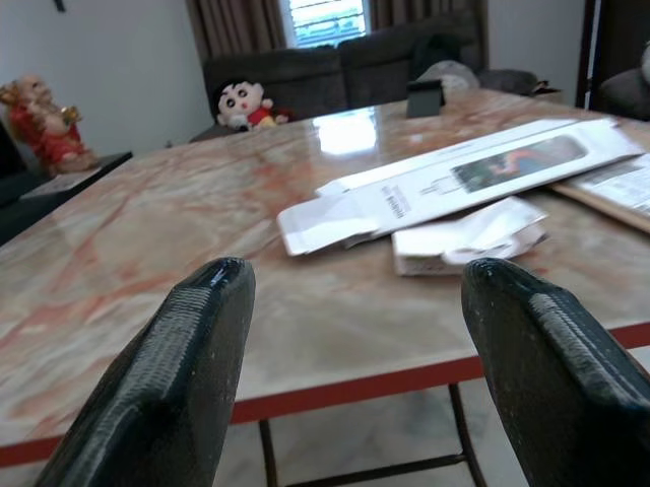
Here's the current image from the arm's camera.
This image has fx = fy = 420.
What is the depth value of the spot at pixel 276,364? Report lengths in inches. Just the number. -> 9.4
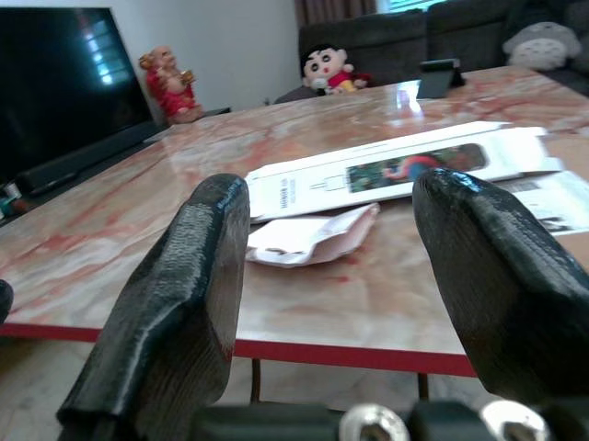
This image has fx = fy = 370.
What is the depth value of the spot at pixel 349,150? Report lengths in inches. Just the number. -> 16.3
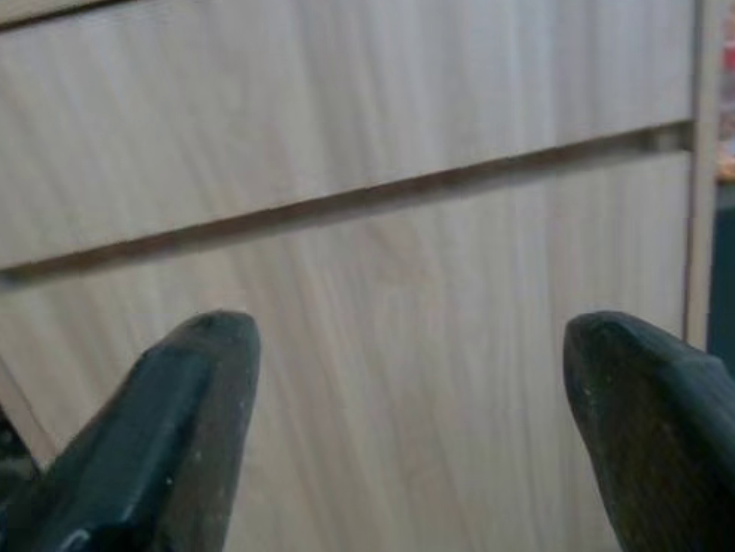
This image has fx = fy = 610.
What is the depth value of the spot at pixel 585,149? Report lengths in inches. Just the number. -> 16.4
